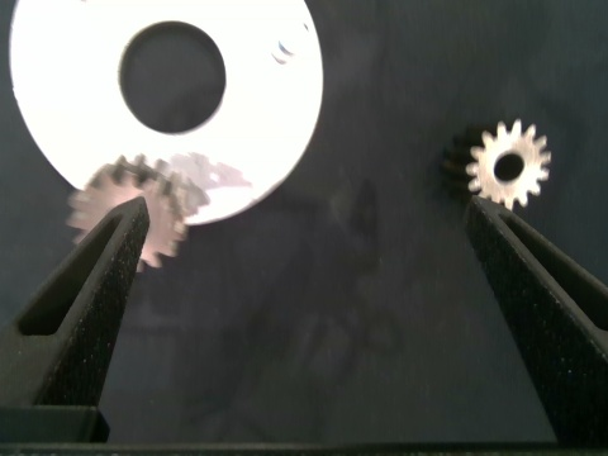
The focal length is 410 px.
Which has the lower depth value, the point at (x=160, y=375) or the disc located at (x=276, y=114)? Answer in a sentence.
The nearer to the camera, of the point at (x=160, y=375) and the disc located at (x=276, y=114), is the disc located at (x=276, y=114).
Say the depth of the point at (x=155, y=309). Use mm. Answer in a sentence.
Seen from the camera, the point at (x=155, y=309) lies at a depth of 216 mm.
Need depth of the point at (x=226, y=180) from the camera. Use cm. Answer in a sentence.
The camera is separated from the point at (x=226, y=180) by 19.8 cm.
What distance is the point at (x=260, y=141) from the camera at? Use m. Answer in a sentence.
The distance from the camera to the point at (x=260, y=141) is 0.196 m.
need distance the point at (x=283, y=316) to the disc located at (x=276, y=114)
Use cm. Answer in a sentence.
The real-world distance between the point at (x=283, y=316) and the disc located at (x=276, y=114) is approximately 10.8 cm.
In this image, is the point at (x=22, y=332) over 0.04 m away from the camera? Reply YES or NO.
YES.
